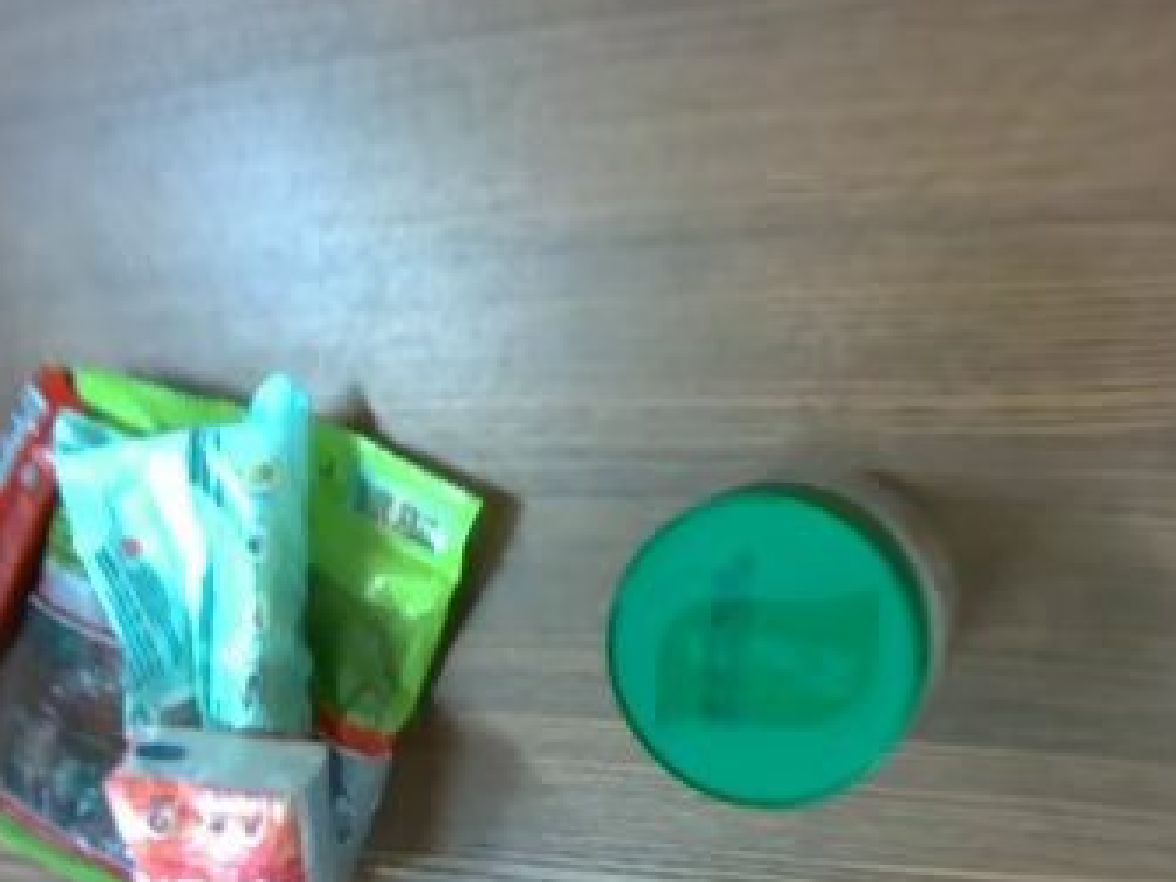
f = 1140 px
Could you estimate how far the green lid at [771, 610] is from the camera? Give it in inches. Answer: Somewhere near 8.8 inches.
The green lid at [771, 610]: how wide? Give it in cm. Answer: Around 6.5 centimetres, I'd say.
